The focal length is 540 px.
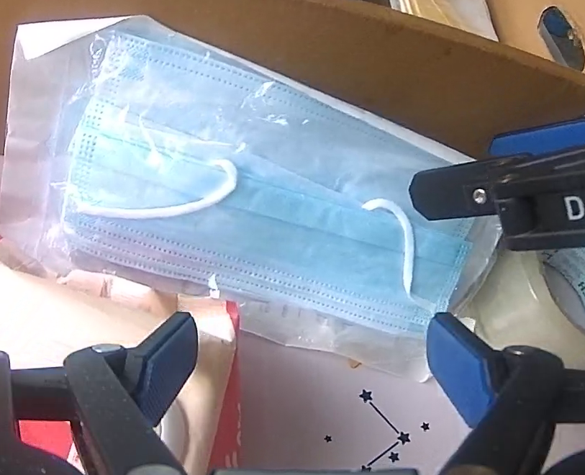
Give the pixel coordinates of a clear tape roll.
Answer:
(583,304)

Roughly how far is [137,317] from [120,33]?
96 mm

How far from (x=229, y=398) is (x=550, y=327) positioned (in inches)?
5.78

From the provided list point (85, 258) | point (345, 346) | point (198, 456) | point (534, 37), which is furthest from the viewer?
point (534, 37)

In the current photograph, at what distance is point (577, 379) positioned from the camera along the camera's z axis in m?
0.089

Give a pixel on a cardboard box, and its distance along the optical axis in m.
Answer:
(178, 7), 0.176 m

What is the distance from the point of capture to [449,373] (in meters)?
0.127

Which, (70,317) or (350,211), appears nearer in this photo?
(70,317)

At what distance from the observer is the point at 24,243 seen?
19.8cm

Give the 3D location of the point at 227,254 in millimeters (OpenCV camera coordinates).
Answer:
(-26, 7, 212)

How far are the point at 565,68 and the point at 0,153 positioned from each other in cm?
26.8

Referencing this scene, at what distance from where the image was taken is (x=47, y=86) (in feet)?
0.588

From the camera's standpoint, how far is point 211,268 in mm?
213

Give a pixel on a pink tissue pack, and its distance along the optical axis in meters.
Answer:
(34,325), 0.158 meters

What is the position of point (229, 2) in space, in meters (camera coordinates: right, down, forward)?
(-0.023, -0.081, 0.175)

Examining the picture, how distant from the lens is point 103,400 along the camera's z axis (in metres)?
0.082

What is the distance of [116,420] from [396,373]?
0.602ft

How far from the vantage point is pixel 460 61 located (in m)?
0.196

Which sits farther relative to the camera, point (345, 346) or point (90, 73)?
point (345, 346)

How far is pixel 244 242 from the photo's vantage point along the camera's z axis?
0.693 feet
